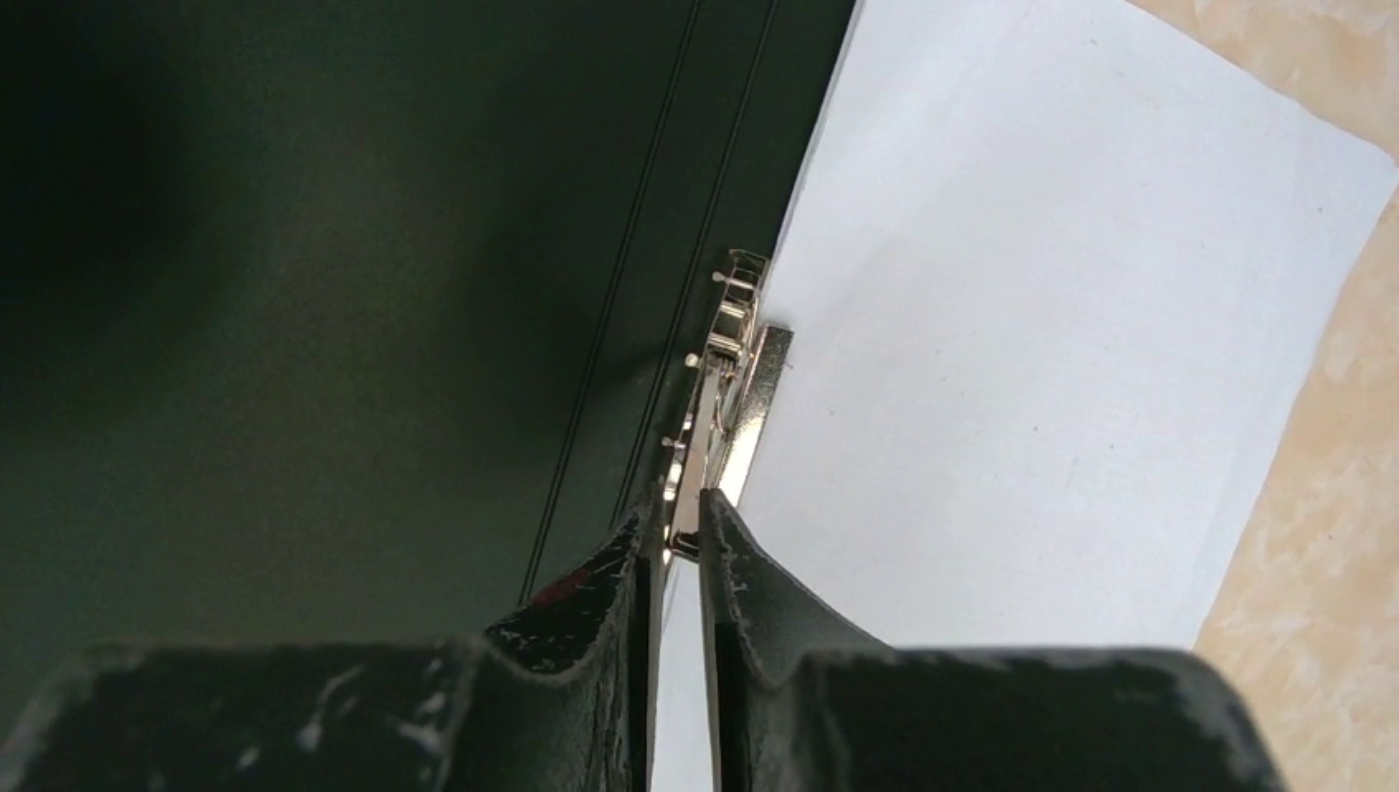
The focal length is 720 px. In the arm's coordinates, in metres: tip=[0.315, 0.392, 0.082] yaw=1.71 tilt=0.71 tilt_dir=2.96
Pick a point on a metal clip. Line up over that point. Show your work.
Metal clip: pixel (741, 358)
Where the gripper would land: (631, 432)
Offset right in the image ≈ 0.032 m
Offset up in the image ≈ 0.021 m
Image right, in the arm's axes = (cos(yaw), sin(yaw)) = (cos(1.71), sin(1.71)) = (-0.139, 0.990)
Image up, in the arm's axes = (-sin(yaw), cos(yaw)) = (-0.990, -0.139)
Move = offset right · image right + offset up · image up = 0.032 · (-0.139, 0.990) + 0.021 · (-0.990, -0.139) = (-0.025, 0.029) m
Target = tip + move = (0.315, 0.392) + (-0.025, 0.029) = (0.290, 0.421) m
Distance to move = √((-0.025)² + 0.029²) = 0.038 m
Lined up already (within 0.02 m)? 0.038 ≥ 0.02, so no
